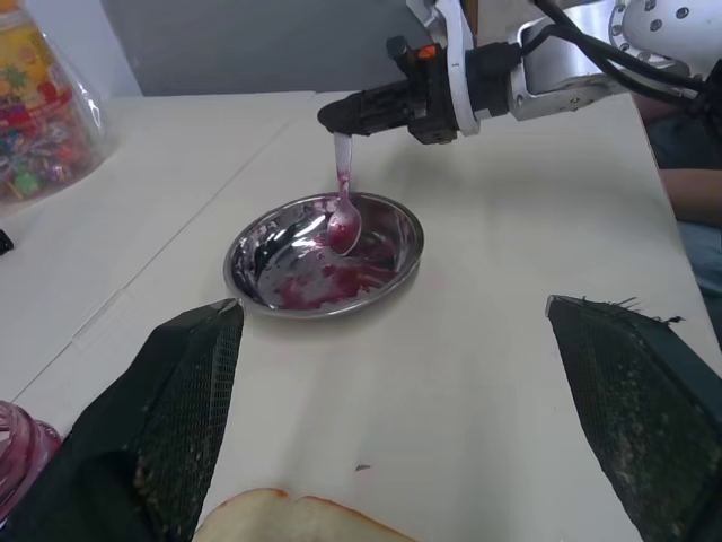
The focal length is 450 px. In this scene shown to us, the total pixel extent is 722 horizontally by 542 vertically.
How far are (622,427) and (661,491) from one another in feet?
0.036

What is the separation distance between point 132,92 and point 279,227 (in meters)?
0.696

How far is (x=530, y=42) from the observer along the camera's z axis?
0.874ft

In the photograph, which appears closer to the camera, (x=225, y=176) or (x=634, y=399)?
(x=634, y=399)

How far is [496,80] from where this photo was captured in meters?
0.281

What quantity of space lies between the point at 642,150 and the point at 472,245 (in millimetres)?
204

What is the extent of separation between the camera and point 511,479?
0.664ft

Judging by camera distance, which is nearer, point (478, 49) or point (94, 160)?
point (478, 49)

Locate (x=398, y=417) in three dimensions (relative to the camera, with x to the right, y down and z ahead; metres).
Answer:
(0.020, 0.075, 0.234)

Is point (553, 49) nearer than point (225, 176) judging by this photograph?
Yes

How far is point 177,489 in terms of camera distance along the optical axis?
0.220 feet

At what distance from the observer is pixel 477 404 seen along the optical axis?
0.233 meters

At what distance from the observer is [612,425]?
3.03 inches

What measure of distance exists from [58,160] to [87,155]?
0.037 m

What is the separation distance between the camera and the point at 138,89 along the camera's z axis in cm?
86.2

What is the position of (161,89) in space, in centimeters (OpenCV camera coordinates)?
(-38.1, -35.4, 85.8)

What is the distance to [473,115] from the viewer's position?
0.958 ft
